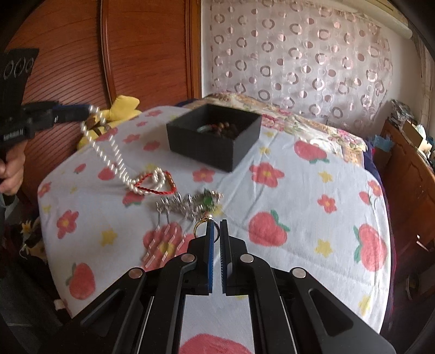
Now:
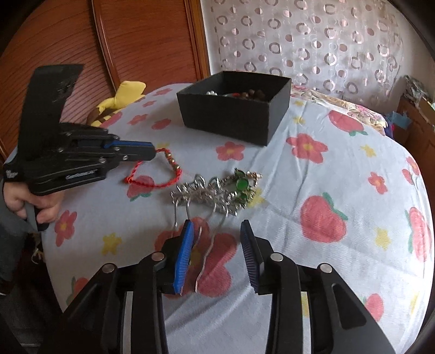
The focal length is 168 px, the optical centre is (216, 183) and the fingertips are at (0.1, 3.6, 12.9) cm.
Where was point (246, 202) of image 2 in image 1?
[209, 213]
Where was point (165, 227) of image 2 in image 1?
[151, 228]
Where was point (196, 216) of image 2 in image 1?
[174, 221]
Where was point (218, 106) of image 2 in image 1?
[197, 140]
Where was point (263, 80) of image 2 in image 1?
[238, 115]
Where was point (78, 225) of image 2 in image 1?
[80, 223]
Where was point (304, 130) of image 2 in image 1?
[267, 159]
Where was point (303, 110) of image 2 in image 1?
[271, 141]
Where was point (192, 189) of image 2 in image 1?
[172, 202]
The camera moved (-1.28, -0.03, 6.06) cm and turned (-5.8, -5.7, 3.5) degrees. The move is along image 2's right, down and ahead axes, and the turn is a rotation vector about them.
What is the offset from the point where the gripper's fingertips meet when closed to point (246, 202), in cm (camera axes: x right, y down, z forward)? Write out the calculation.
Same point in image 1: (209, 213)
Lens distortion: small
Without the rotation = (209, 213) rotated by (5.8, 5.7, -3.5) degrees = (227, 196)
Disparity in x = 227 - 246 = -19 px
Pixels from centre = 227 - 216 = 11 px
Depth = (focal length · move right - pixels from centre · move ahead) / disparity = (168 · (-1.28) - 11 · 6.06) / (-19) = (-215.04 - 66.66) / (-19) = -281.7 / (-19) = 14.8 cm
Right of the camera = (x - centre x) · depth / focal length = (246 - 216) · 14.8 / 168 = 2.6 cm
Down from the camera = (y - centre y) · depth / focal length = (202 - 183) · 14.8 / 168 = 1.7 cm
From the fingertips = (right, down, depth) - fingertips = (2.6, 1.7, 14.8) - (0.1, 3.6, 12.9) = (2.5, -1.9, 1.9) cm
Between the fingers? no
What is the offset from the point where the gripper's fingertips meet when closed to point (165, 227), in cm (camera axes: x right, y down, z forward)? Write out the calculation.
Same point in image 1: (151, 228)
Lens distortion: too large to triangulate
Depth by eye ≈ 14.0 cm
Right of the camera ≈ -4.5 cm
Down from the camera ≈ 3.9 cm
From the fingertips = (right, down, depth) - fingertips = (-4.5, 3.9, 14.0) - (0.1, 3.6, 12.9) = (-4.6, 0.3, 1.1) cm
Between the fingers? maybe
